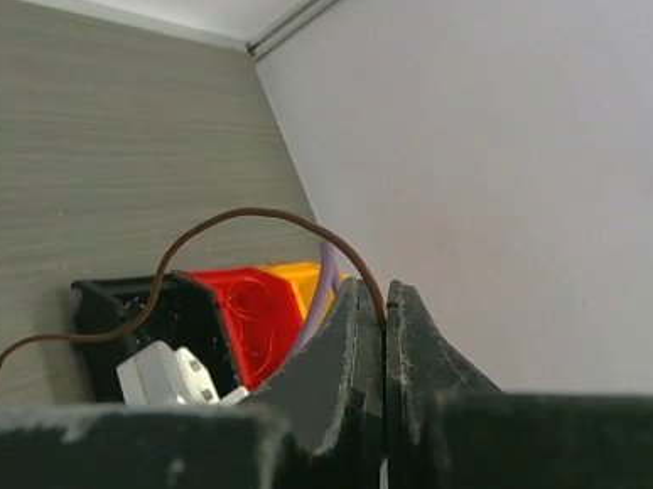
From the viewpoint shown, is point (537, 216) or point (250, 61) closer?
point (537, 216)

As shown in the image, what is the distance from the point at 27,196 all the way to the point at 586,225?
65.9cm

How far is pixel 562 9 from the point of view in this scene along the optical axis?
837mm

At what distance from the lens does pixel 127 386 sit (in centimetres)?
30.8

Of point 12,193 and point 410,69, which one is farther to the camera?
point 410,69

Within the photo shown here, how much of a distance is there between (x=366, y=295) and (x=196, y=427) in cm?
9.3

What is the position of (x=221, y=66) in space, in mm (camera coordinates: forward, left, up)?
(1020, 159, 273)

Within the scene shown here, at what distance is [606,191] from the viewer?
830 mm

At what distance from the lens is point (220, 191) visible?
89.8cm

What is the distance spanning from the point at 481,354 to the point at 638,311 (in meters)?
0.232

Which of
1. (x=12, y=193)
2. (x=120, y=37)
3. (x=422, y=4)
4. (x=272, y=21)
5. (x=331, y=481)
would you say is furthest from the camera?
(x=272, y=21)

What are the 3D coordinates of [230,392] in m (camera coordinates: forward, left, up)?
(0.679, 0.094, -0.146)

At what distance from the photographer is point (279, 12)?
105.9cm

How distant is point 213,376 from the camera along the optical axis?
692mm

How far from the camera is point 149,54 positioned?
2.962 feet

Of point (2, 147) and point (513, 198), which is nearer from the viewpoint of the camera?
point (2, 147)

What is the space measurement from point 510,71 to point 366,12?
256mm

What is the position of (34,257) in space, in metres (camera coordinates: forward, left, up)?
(0.660, 0.276, -0.011)

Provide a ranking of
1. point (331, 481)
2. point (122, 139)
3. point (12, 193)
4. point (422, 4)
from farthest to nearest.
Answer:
point (422, 4) > point (122, 139) > point (12, 193) > point (331, 481)

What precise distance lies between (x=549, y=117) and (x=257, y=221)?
424 millimetres

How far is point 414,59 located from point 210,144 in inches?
12.75

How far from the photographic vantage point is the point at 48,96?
750 millimetres

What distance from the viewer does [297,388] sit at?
3.31 inches
